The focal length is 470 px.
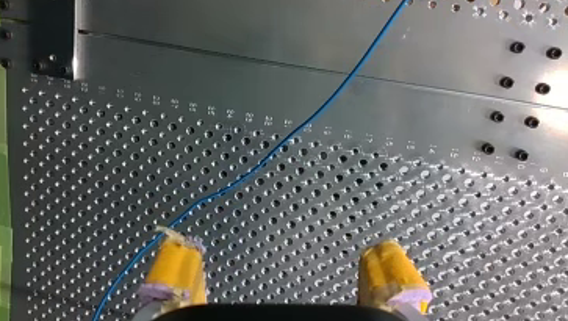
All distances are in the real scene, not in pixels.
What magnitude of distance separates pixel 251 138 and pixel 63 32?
219mm

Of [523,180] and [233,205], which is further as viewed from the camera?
[233,205]

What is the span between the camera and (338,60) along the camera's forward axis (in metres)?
0.445

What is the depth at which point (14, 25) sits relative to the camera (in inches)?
19.54

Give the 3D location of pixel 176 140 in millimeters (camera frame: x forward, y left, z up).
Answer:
(494, 113, 21)

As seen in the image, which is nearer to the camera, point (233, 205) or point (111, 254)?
point (233, 205)

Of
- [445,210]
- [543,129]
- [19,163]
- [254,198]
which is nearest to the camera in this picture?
[543,129]

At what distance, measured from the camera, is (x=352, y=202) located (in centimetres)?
47.6

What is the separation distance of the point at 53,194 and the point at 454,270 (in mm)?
446

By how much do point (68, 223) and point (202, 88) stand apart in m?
0.233

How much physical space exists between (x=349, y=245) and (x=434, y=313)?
0.114 meters

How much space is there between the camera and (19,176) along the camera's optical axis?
0.540 metres

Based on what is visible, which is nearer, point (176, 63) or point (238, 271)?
point (176, 63)

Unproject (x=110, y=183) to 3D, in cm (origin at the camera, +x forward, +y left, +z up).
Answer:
(52.1, 19.3, -2.6)

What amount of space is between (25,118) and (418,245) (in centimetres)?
44.3

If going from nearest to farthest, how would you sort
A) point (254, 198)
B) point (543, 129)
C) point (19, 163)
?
1. point (543, 129)
2. point (254, 198)
3. point (19, 163)

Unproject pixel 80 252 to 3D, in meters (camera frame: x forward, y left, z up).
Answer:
(0.550, 0.240, -0.109)

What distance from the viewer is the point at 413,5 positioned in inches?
16.64

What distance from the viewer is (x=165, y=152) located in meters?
0.500

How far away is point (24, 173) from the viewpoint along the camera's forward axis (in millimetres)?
538

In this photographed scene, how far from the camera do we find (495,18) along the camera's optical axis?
41.3 cm

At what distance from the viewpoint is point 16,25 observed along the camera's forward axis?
19.53 inches

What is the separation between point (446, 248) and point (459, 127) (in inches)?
4.76
